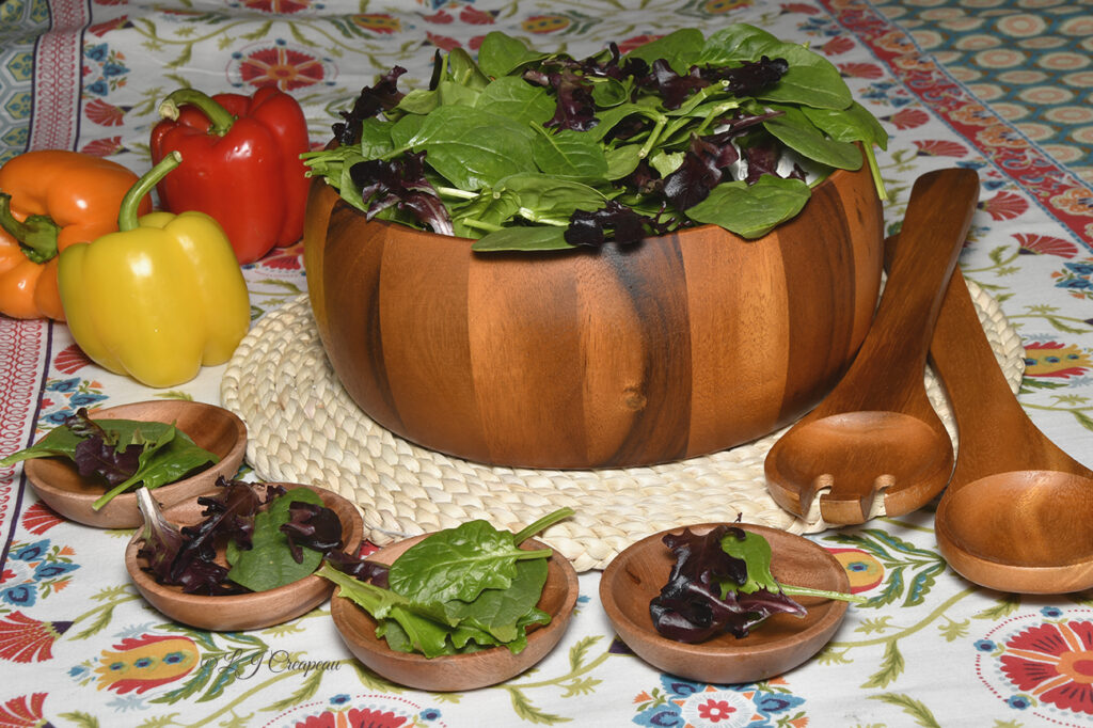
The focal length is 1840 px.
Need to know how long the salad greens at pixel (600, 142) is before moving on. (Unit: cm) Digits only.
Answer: 26.5
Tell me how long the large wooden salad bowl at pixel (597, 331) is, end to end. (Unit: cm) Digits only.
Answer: 24.2
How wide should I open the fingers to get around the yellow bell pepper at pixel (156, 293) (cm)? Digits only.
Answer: 9.6
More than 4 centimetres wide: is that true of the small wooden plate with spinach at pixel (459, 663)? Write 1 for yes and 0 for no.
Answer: 1
